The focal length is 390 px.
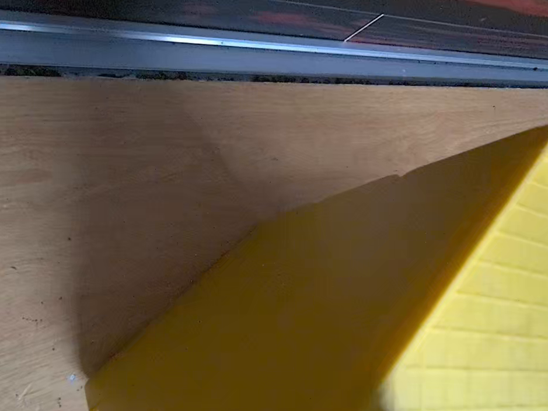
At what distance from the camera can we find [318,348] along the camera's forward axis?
4.95 inches

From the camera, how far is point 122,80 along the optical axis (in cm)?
30.5

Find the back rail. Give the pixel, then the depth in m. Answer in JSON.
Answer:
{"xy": [85, 43], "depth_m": 0.306}

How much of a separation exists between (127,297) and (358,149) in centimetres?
27.1

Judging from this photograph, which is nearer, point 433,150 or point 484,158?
point 484,158

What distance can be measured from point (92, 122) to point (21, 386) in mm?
178

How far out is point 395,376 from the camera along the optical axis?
0.103 metres

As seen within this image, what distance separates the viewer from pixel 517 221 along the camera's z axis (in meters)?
0.141

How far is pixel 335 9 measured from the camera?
37.7 cm

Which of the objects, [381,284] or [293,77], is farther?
[293,77]

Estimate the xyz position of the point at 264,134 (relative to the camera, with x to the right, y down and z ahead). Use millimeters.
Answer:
(-10, -61, 367)

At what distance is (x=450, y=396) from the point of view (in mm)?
113

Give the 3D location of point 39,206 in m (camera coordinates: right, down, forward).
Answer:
(-0.164, 0.001, 0.259)

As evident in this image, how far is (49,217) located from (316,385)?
0.230 metres

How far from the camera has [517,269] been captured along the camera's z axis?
0.138m

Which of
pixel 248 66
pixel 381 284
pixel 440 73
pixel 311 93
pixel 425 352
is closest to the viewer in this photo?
pixel 425 352

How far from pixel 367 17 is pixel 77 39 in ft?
0.887

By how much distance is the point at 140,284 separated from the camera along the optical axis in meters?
0.286
